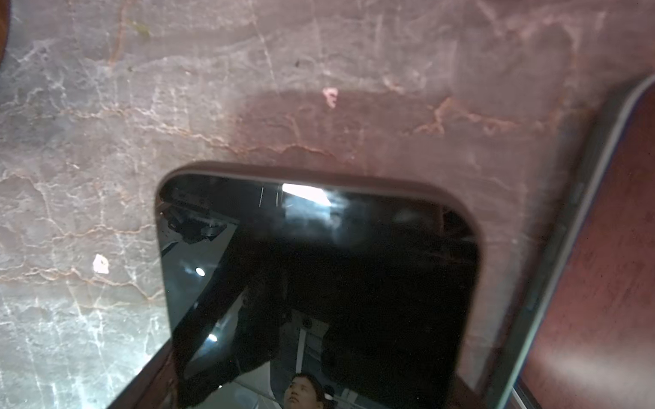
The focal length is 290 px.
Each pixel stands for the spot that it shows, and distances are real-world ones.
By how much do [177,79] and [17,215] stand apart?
8.5 centimetres

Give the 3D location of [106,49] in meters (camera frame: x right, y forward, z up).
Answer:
(-0.077, 0.088, 0.050)

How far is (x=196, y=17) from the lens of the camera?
86mm

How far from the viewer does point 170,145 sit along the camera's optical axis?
0.307 ft

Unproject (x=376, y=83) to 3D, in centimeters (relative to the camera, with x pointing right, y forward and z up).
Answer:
(1.4, 8.9, 3.5)

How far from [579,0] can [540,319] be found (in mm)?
85

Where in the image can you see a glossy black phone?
(320,274)

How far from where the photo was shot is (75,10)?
0.086 metres

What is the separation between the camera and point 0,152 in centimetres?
9.6

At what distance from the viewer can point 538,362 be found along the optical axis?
0.101 metres

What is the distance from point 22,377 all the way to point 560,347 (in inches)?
7.98

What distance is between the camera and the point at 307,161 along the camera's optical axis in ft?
0.307

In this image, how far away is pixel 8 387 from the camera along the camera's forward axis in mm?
114

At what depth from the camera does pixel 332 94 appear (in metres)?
0.090

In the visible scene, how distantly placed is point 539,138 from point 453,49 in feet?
0.113
